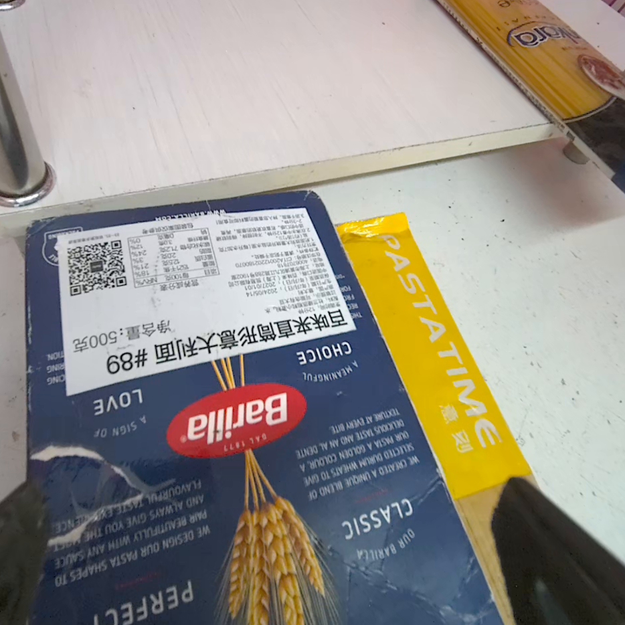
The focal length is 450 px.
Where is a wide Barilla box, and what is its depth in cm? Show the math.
Location: (235, 472)
Endpoints: (28, 431), (420, 427)
Size in pixels = sqrt((420 - 28)^2 + (431 - 427)^2) = 392 px
Physical size ≈ 14.0 cm
Distance = focal length * physical size / size in pixels = 450 * 14.0 / 392 = 16.1 cm
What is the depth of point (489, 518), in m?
0.191
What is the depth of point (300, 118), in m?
0.277
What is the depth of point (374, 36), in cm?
35.5
